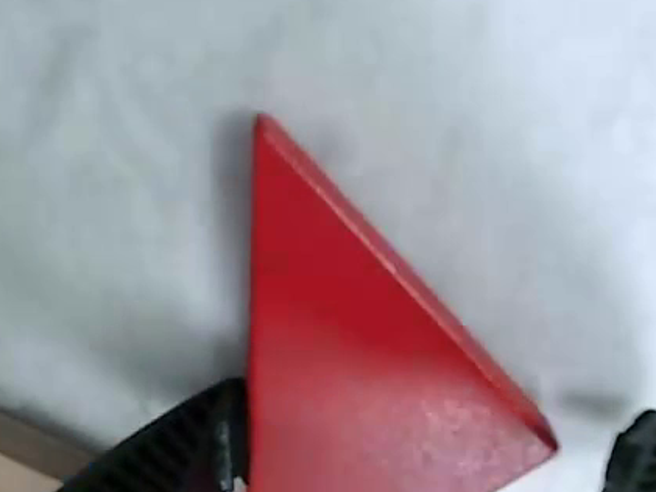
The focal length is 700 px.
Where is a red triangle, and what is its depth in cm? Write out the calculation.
Pixel: (357, 379)
Opposite edges: (246, 375), (510, 379)
Size in the image = sqrt((510 - 246)**2 + (379 - 375)**2) = 264 px
Actual size ~ 4.3 cm
Distance = focal length * actual size / size in the image = 700 * 4.3 / 264 = 11.4 cm
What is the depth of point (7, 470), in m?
0.122
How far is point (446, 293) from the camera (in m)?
0.117
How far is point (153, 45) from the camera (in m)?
0.100
